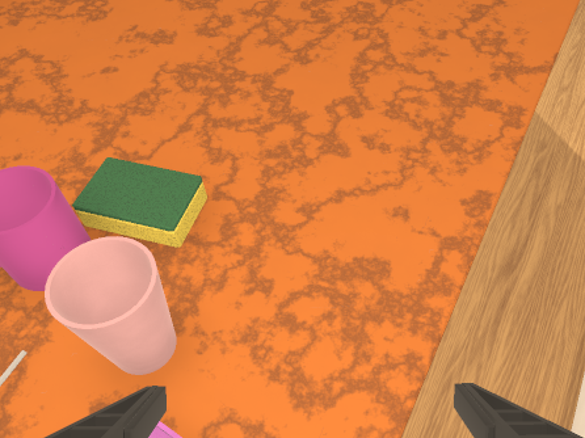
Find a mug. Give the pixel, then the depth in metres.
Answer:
(8,210), 0.461 metres

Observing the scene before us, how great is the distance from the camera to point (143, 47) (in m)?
0.676

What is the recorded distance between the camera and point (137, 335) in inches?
13.70

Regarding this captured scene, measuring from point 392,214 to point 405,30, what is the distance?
0.983 ft

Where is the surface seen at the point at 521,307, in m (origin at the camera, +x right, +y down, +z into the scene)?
(0.559, 0.217, 1.249)

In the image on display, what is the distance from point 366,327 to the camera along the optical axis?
1.359ft

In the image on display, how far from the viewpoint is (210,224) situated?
0.491 m

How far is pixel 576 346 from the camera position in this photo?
1175 millimetres

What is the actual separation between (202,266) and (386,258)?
0.524 feet

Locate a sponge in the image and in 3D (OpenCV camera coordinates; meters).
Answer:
(142,201), at (-0.131, -0.015, 0.474)

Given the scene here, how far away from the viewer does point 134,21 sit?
71.5 cm

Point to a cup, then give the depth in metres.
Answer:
(106, 294), 0.395 metres

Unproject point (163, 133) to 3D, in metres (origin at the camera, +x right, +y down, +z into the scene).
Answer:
(-0.136, -0.090, 0.575)

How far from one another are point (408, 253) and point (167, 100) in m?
0.328

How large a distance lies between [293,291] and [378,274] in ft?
0.243

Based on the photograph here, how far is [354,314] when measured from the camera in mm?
423

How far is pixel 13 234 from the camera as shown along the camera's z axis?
0.400 metres
